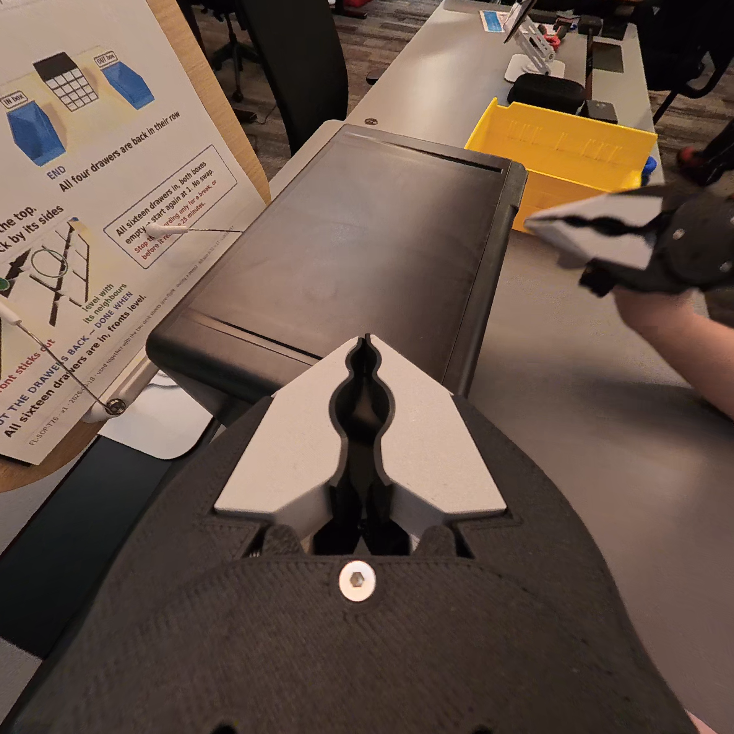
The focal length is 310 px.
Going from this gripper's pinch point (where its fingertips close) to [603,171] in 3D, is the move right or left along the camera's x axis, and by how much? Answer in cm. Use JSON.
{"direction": "right", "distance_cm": 44.0}

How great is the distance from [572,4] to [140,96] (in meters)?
1.902

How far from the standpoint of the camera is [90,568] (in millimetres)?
282

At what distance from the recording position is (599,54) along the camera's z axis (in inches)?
41.21

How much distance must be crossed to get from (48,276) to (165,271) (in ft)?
0.229

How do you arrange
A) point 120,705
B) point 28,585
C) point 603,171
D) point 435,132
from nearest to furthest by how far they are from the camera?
point 120,705 < point 28,585 < point 603,171 < point 435,132

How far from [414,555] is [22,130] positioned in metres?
0.284

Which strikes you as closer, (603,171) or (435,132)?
(603,171)

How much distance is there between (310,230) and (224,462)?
16.5 cm

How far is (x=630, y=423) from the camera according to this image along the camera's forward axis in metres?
0.370

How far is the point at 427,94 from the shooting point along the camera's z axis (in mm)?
855

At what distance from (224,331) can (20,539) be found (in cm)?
34.0

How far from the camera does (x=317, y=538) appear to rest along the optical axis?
29.9 centimetres

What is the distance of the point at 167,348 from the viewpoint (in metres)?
0.154

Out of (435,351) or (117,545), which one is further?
(117,545)

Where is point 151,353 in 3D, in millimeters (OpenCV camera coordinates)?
(-110, -7, 158)

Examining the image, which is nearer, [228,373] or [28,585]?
[228,373]

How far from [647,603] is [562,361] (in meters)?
0.258

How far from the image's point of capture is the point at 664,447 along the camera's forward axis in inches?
14.04

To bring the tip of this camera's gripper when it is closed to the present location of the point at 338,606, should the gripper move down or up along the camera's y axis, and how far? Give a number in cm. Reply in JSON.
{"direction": "down", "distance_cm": 5.1}

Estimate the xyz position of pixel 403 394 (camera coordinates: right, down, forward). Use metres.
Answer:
(0.011, 0.009, 0.097)

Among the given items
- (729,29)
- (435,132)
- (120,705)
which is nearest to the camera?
(120,705)

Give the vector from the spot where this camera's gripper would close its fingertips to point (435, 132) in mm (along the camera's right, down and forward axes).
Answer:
(167, -558, 600)

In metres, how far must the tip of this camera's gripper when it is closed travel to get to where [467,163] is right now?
0.188

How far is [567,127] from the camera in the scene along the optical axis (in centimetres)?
54.6

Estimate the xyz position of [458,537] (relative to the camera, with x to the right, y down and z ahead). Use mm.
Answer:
(18, 33, 60)

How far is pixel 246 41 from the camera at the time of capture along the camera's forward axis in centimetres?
260.1
